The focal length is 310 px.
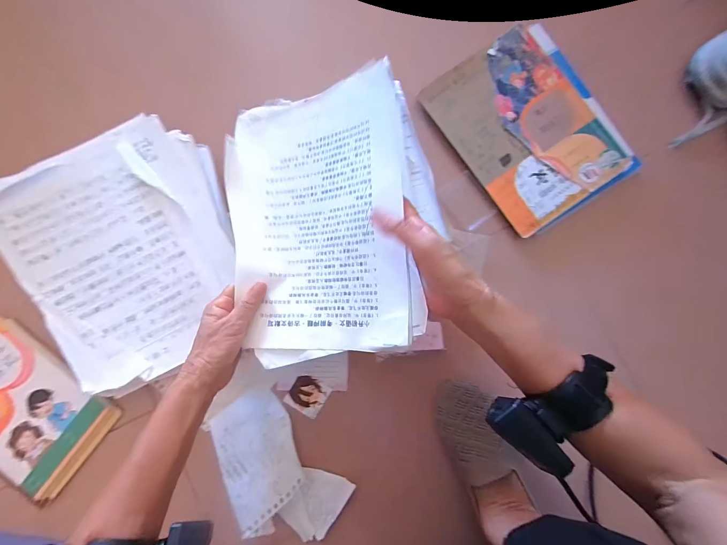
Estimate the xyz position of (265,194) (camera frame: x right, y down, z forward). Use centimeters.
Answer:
(-12.3, -9.8, 39.1)

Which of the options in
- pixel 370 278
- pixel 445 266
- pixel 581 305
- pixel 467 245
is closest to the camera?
pixel 445 266

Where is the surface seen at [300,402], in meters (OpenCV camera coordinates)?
(-0.087, 0.178, 0.428)

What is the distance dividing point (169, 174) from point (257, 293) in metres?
0.215

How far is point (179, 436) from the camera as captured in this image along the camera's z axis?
11.32 inches

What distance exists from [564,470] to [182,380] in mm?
352

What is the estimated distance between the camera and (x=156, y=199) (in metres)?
0.412

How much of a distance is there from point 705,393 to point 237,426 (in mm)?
839

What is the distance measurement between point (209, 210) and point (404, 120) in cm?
28.9

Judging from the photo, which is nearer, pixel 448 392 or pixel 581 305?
pixel 448 392

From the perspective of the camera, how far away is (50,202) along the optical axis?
403 mm

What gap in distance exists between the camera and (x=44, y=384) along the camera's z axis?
0.417 meters

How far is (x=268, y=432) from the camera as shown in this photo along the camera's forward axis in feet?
1.338

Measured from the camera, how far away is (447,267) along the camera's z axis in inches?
10.77

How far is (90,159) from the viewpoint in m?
0.410

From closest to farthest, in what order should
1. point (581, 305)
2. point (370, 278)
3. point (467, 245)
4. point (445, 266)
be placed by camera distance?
point (445, 266) < point (370, 278) < point (467, 245) < point (581, 305)

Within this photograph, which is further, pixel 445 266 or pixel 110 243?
pixel 110 243

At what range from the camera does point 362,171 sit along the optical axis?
0.340m

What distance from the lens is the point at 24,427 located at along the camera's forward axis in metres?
0.410

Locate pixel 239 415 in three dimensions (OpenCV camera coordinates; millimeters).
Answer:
(-159, 183, 401)

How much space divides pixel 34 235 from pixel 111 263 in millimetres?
95

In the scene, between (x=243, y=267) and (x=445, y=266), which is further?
(x=243, y=267)

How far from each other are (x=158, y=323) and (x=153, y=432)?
169 mm
